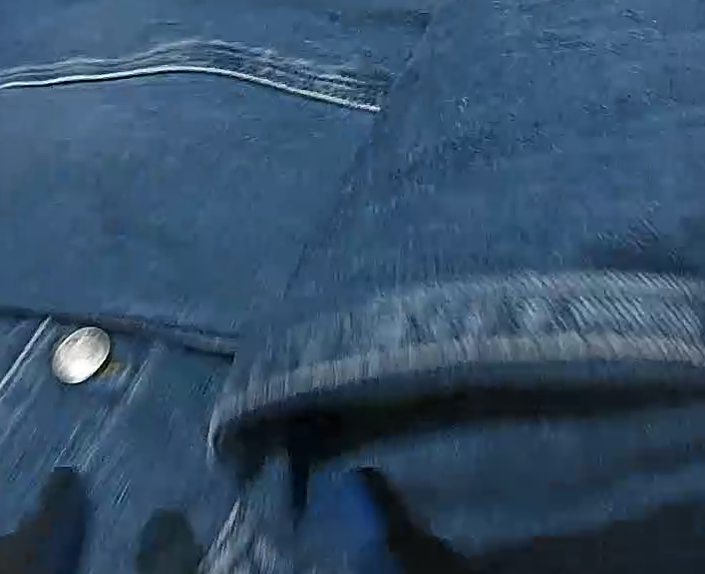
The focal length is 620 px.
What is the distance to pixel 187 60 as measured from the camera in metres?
0.199

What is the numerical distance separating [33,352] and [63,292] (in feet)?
0.068

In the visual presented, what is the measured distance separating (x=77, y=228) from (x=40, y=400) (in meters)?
0.058

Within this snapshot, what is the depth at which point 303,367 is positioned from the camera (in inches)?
4.06

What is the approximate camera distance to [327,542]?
0.416ft

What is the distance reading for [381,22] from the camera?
196 mm

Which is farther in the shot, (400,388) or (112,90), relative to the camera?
(112,90)

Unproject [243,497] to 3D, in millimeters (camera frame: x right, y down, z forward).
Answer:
(-24, 49, 135)

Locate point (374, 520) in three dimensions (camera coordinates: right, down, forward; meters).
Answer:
(0.005, 0.038, 0.097)

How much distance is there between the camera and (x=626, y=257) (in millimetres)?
97

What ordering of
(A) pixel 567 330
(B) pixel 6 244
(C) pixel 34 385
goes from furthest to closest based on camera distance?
1. (B) pixel 6 244
2. (C) pixel 34 385
3. (A) pixel 567 330

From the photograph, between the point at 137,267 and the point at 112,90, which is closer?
the point at 137,267

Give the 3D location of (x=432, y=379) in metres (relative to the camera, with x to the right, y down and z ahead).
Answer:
(0.013, 0.014, 0.094)

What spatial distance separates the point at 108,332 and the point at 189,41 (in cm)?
10.9

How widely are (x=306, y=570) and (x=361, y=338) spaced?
57 millimetres

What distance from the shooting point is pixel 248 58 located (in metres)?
0.195

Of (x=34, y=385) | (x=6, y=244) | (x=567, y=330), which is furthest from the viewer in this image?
(x=6, y=244)

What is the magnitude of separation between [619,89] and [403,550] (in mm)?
100

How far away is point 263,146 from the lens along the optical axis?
18.3 cm

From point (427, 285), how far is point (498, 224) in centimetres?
1.9

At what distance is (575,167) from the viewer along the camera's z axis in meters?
0.112

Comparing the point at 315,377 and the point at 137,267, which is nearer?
the point at 315,377

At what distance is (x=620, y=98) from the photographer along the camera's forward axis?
0.118 metres
